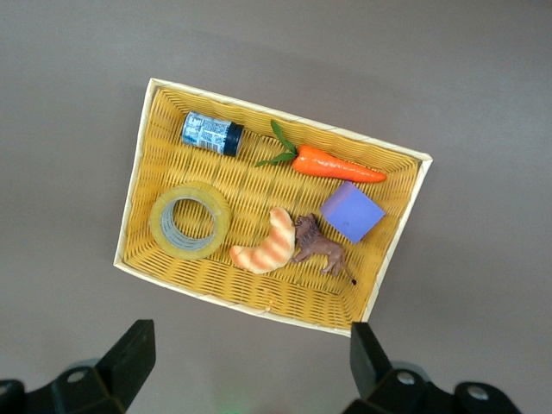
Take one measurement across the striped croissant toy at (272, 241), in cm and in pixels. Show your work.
True size ≈ 10.2 cm
Edge pixels: (245, 268), (292, 223)
Size in the image = √((292 − 245)² + (268 − 223)²) = 65 px
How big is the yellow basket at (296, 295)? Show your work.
True size ≈ 38.1 cm
Edge pixels: (132, 175), (394, 249)
Size in the image = √((394 − 132)² + (249 − 175)²) = 272 px
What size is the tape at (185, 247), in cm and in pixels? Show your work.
True size ≈ 11.7 cm
Edge pixels: (155, 239), (227, 203)
Size in the image = √((227 − 155)² + (239 − 203)²) = 80 px
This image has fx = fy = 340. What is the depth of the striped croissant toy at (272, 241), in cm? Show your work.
Distance from the camera = focal length × true size ÷ size in the image = 340 × 10.2 ÷ 65 = 53.4 cm
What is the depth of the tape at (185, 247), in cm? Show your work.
Distance from the camera = focal length × true size ÷ size in the image = 340 × 11.7 ÷ 80 = 49.7 cm
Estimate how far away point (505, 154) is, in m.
0.501
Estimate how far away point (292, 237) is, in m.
0.507
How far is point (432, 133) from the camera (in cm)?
49.8
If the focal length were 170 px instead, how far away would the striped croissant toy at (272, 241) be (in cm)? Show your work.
Distance from the camera = focal length × true size ÷ size in the image = 170 × 10.2 ÷ 65 = 26.7 cm
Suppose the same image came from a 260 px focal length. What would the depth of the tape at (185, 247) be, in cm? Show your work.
Distance from the camera = focal length × true size ÷ size in the image = 260 × 11.7 ÷ 80 = 38.0 cm
